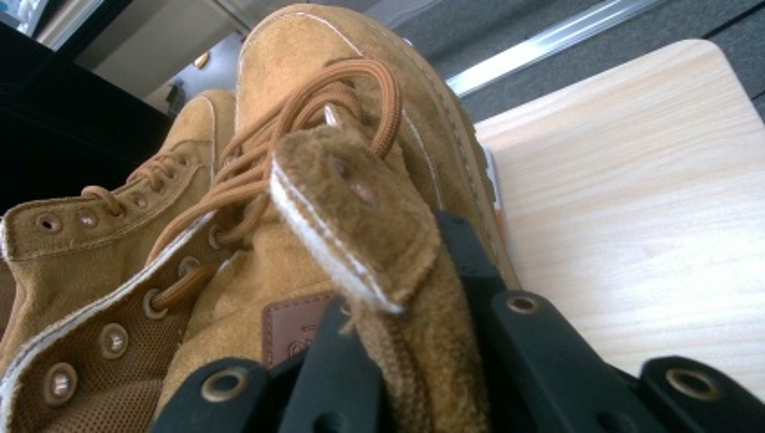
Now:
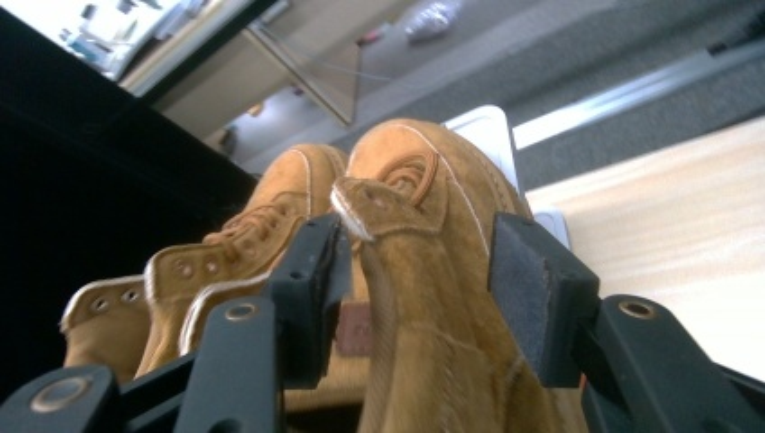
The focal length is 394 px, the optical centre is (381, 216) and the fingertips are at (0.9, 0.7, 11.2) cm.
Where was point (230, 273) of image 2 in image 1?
[112, 226]
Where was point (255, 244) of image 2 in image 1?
[146, 196]
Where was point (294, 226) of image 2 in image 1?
[195, 175]
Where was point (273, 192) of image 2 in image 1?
[175, 141]
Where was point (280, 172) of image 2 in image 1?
[185, 120]
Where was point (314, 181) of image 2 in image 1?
[220, 128]
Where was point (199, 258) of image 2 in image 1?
[70, 212]
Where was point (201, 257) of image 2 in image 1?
[72, 210]
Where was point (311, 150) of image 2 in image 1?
[217, 95]
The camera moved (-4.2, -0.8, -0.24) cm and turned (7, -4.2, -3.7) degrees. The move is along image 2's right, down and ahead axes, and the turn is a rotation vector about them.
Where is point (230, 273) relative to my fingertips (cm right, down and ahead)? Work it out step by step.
Same point in image 1: (112, 226)
Lens distortion: small
Corrected for the turn = (112, 226) rotated by (-7, 4.2, 3.7) degrees = (149, 257)
Disparity in x = 149 - 230 = -81 px
Pixels from centre = 149 - 381 = -232 px
Depth = (focal length · move right - pixels from centre · move ahead) / disparity = (394 · (-4.2) - (-232) · (-0.24)) / (-81) = (-1654.8 - 55.68) / (-81) = -1710.48 / (-81) = 21.1 cm
Right of the camera = (x - centre x) · depth / focal length = (230 - 381) · 21.1 / 394 = -8.1 cm
Down from the camera = (y - centre y) · depth / focal length = (273 - 216) · 21.1 / 394 = 3.1 cm
From the fingertips = (right, down, depth) - fingertips = (-8.1, 3.1, 21.1) - (0.9, 0.7, 11.2) = (-9.0, 2.4, 9.9) cm
Between the fingers? no
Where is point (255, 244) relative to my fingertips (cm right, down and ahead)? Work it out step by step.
Same point in image 1: (146, 196)
Lens distortion: small
Corrected for the turn = (146, 196) rotated by (-7, 4.2, 3.7) degrees = (184, 230)
Disparity in x = 184 - 255 = -71 px
Pixels from centre = 184 - 381 = -197 px
Depth = (focal length · move right - pixels from centre · move ahead) / disparity = (394 · (-4.2) - (-197) · (-0.24)) / (-71) = (-1654.8 - 47.28) / (-71) = -1702.08 / (-71) = 24.0 cm
Right of the camera = (x - centre x) · depth / focal length = (255 - 381) · 24.0 / 394 = -7.7 cm
Down from the camera = (y - centre y) · depth / focal length = (244 - 216) · 24.0 / 394 = 1.7 cm
From the fingertips = (right, down, depth) - fingertips = (-7.7, 1.7, 24.0) - (0.9, 0.7, 11.2) = (-8.6, 1.0, 12.8) cm
Between the fingers? no
